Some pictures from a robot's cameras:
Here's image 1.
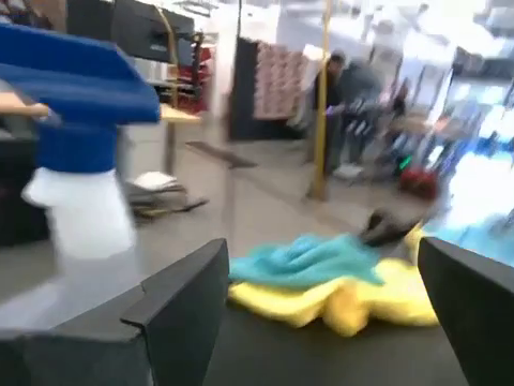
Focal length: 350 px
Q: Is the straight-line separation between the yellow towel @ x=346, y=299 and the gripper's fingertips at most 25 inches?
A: Yes
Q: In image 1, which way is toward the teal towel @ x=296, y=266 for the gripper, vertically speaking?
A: Down
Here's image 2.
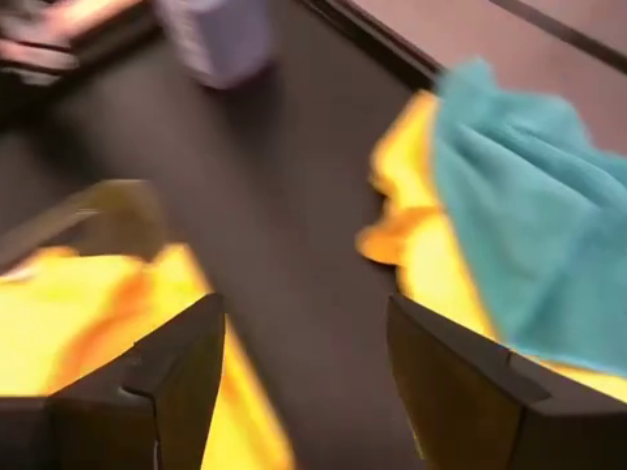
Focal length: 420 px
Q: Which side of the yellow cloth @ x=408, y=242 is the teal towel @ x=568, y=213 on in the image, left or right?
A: Right
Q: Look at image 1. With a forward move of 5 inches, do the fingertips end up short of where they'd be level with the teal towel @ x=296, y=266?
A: Yes
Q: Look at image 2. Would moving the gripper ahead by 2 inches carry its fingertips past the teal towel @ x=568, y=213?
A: No
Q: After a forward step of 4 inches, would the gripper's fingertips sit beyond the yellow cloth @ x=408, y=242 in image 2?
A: No
